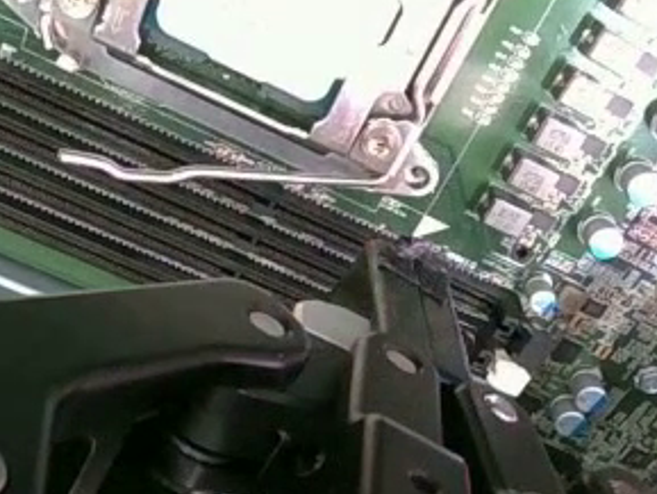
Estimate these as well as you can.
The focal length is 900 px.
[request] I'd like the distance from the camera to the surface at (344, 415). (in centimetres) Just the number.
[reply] 10.6
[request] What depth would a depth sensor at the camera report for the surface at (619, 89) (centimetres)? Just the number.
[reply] 20.0
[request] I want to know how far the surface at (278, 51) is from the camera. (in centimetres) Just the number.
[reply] 19.0
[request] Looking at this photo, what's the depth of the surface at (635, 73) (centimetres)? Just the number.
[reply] 19.8
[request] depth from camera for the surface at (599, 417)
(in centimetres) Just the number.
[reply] 23.8
